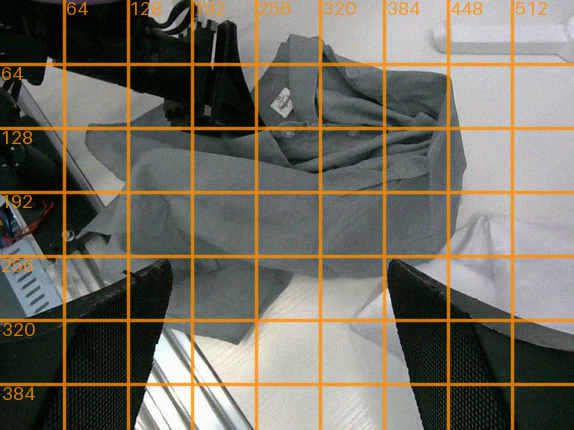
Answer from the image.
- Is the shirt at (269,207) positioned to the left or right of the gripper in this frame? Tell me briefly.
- Measured against the claw, the shirt at (269,207) lies left.
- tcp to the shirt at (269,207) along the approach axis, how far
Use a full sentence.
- Only counting the approach direction, the shirt at (269,207) is forward of the fingertip plane by 125 mm.
